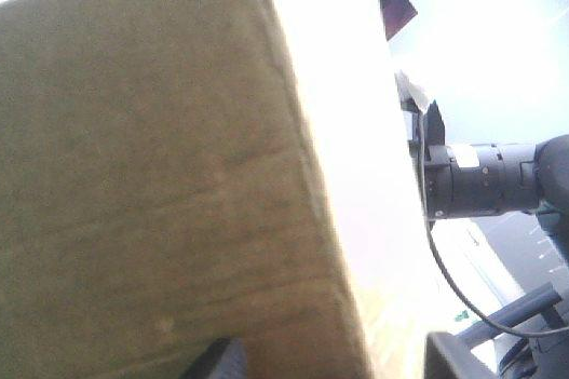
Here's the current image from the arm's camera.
Query: What lateral offset do the fingertips have to make up to be aligned with the box at pixel [130, 194]?
Result: 0.043 metres left.
Query: How far ahead along the tool axis is the box at pixel [130, 194] from the TCP?
Result: 0.008 metres.
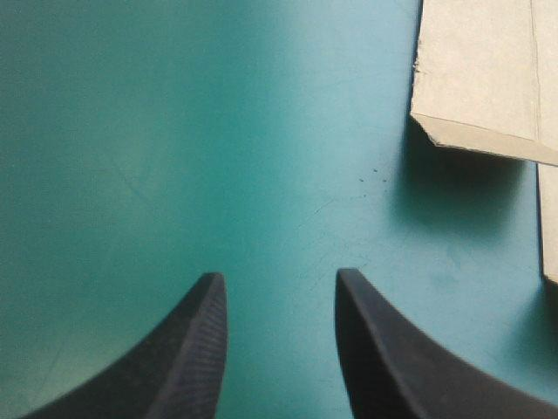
Query: What lateral offset do the fingertips have to make up to be aligned with the box at pixel [479, 78]?
Result: 0.160 metres right.
Query: How far ahead along the tool axis is the box at pixel [479, 78] from the TCP?
Result: 0.247 metres.
